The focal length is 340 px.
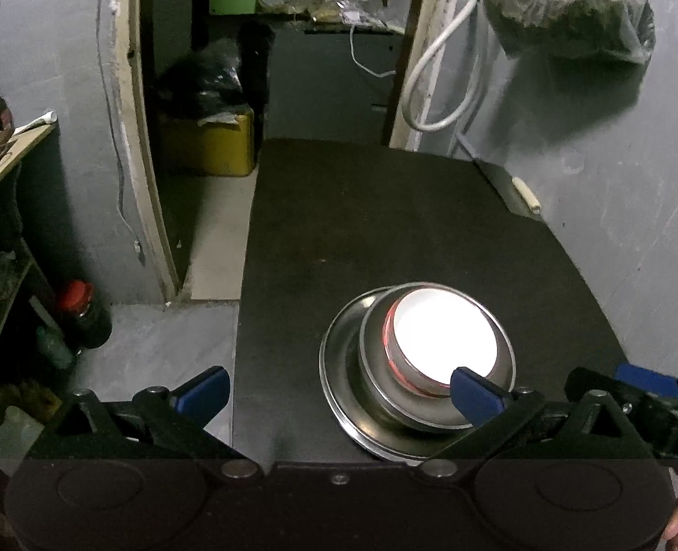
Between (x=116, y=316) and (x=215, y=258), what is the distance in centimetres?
48.0

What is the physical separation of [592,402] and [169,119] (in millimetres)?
1857

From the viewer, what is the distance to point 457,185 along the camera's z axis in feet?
1.787

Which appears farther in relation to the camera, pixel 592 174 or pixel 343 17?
pixel 343 17

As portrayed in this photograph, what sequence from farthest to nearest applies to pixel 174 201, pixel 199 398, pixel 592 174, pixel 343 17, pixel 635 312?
pixel 174 201 → pixel 343 17 → pixel 592 174 → pixel 635 312 → pixel 199 398

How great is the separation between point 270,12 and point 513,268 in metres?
1.814

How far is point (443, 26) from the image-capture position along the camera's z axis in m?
0.616

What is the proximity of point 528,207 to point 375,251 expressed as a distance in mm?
345

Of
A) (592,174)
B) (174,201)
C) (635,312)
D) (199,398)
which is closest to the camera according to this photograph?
(199,398)

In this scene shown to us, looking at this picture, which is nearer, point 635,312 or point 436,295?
point 436,295

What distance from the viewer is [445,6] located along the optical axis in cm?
58.5

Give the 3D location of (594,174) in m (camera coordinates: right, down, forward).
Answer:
(0.393, -0.160, 0.404)

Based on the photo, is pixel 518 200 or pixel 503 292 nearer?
pixel 503 292

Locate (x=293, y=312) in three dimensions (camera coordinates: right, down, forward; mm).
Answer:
(-43, 34, 320)

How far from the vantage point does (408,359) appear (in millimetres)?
215

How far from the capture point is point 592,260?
42.0 centimetres

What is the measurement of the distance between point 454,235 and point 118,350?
1.146m

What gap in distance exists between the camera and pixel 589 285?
42.4 centimetres

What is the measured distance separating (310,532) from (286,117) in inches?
49.79

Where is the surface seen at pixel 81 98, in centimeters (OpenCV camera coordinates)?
(-64.5, -45.2, 58.7)

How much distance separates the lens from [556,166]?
487mm

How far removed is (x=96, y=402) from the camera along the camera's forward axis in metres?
0.077

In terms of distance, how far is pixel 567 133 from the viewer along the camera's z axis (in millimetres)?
449
